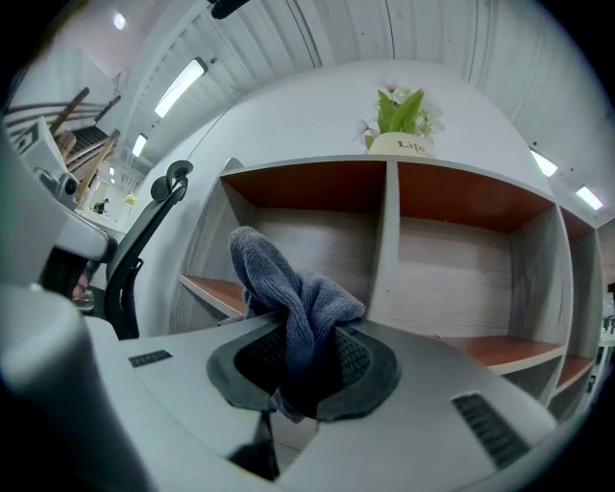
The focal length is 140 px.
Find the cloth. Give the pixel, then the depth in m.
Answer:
(293, 308), 0.079 m

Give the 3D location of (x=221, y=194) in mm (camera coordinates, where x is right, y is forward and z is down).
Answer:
(-181, 277, -100)

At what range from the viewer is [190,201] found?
596 millimetres

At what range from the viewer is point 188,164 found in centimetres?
50.6

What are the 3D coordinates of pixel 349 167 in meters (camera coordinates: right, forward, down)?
(0.055, 0.176, -0.097)

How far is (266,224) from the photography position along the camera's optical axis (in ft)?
1.153

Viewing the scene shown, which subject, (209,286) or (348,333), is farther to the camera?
(209,286)

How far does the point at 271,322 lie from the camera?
0.081 metres

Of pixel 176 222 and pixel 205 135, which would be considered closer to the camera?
pixel 176 222

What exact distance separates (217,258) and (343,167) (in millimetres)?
299

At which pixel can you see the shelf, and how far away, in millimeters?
[385,251], 122 millimeters

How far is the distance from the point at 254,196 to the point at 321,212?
160 millimetres

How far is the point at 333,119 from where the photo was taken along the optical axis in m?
0.441

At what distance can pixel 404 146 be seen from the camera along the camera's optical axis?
0.516 feet

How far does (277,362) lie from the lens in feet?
0.251

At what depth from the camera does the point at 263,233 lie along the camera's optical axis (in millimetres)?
345

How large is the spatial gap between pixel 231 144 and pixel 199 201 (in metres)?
0.372

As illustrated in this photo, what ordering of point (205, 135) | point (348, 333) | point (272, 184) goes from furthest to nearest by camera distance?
1. point (205, 135)
2. point (272, 184)
3. point (348, 333)

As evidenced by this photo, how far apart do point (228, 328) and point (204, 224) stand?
0.835ft
